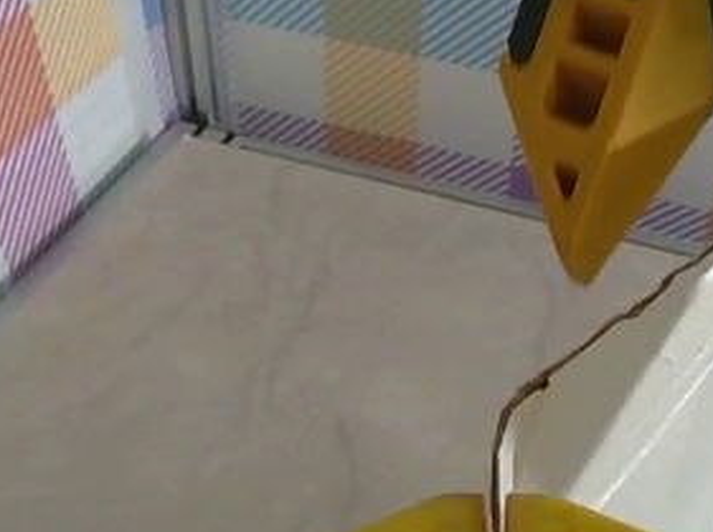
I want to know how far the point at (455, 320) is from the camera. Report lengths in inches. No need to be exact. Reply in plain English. The point at (455, 320) sits 28 inches from the camera.
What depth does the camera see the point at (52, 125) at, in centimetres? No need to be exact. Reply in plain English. The distance from the camera to the point at (52, 125) is 76 centimetres.
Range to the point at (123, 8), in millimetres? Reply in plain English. The depth of the point at (123, 8) is 806 millimetres.
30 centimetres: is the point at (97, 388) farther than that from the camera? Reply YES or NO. YES
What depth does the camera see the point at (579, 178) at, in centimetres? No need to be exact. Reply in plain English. From the viewpoint of this photo, the point at (579, 178) is 16 centimetres away.
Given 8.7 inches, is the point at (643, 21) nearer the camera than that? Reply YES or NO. YES
